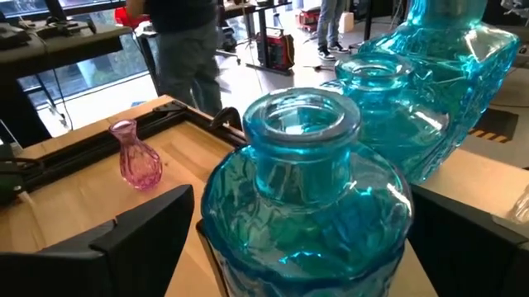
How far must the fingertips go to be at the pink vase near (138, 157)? 0.360m.
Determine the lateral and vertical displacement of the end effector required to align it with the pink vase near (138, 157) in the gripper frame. Left by 0.210m, then down by 0.099m.
